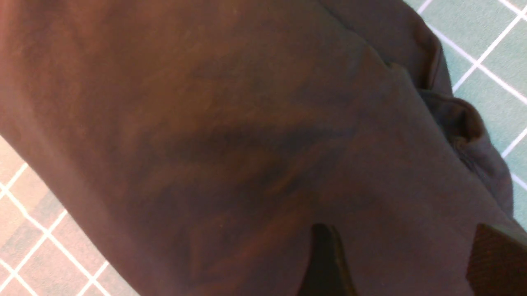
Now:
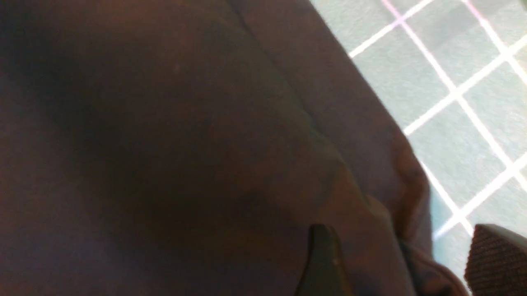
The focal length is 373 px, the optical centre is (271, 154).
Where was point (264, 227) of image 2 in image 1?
[318, 102]
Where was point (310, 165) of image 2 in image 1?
[342, 49]
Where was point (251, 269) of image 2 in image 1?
[315, 132]
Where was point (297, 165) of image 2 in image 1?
[332, 51]
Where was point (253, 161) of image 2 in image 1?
[300, 58]
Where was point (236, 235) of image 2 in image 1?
[299, 113]
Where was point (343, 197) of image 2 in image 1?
[373, 65]
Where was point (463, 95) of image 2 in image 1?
out of view
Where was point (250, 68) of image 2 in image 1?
out of view
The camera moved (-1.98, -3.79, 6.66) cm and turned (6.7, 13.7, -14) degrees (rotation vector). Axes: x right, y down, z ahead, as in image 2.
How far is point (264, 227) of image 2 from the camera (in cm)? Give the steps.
In image 1: (318, 102)
Lens distortion: small
Corrected for the turn = (318, 102) rotated by (-6.7, -13.7, 14) degrees = (235, 148)
Parallax in y = 148 - 227 = -79 px
Pixels from centre = 148 - 154 = -6 px
Depth = (focal length × move down - pixels from centre × move ahead) / parallax = (373 × (-3.79) - (-6) × 6.66) / (-79) = (-1413.67 - (-39.96)) / (-79) = -1373.71 / (-79) = 17.4 cm
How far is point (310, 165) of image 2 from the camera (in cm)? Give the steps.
In image 1: (342, 49)
Lens distortion: small
Corrected for the turn = (342, 49) rotated by (-6.7, -13.7, 14) degrees = (269, 105)
Parallax in y = 105 - 165 = -60 px
Pixels from centre = 105 - 154 = -49 px
Depth = (focal length × move down - pixels from centre × move ahead) / parallax = (373 × (-3.79) - (-49) × 6.66) / (-60) = (-1413.67 - (-326.34)) / (-60) = -1087.33 / (-60) = 18.1 cm
